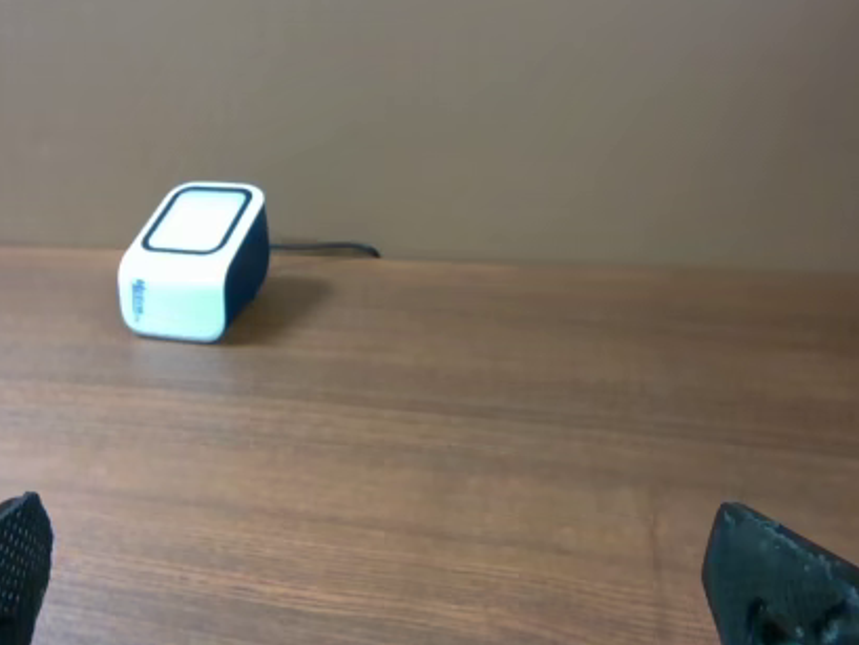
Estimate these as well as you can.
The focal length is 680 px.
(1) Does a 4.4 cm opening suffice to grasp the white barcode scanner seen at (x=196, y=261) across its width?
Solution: no
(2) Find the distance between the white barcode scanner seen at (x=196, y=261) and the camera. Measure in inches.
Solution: 19.6 in
